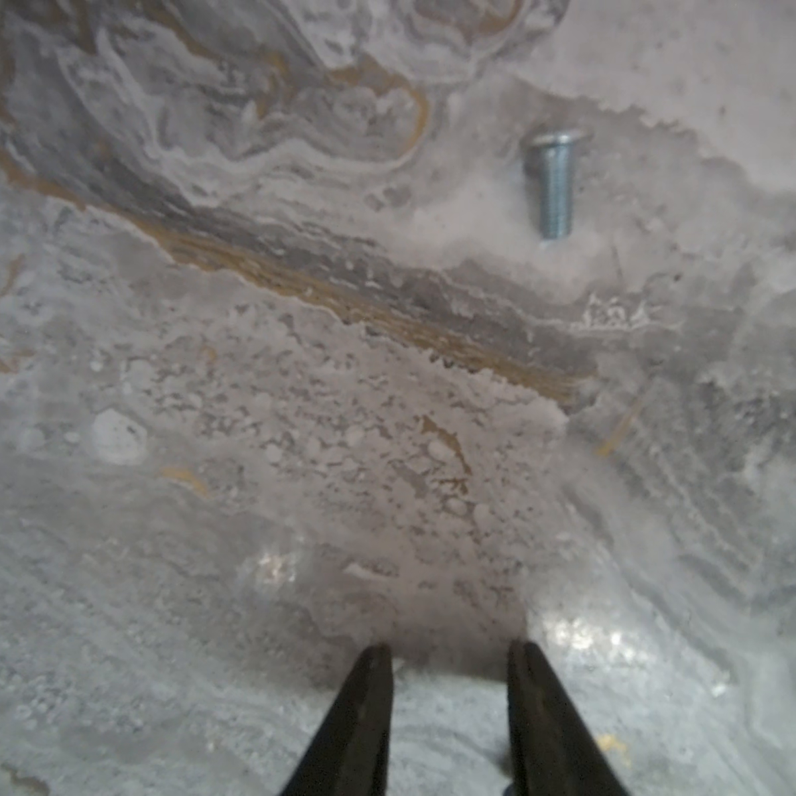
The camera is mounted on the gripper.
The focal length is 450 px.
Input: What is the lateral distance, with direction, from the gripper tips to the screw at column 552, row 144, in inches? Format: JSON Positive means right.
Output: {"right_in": 0.7}
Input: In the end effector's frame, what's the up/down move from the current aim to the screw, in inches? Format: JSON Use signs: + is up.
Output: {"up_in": 3.6}
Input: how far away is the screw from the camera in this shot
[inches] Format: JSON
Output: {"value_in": 3.0}
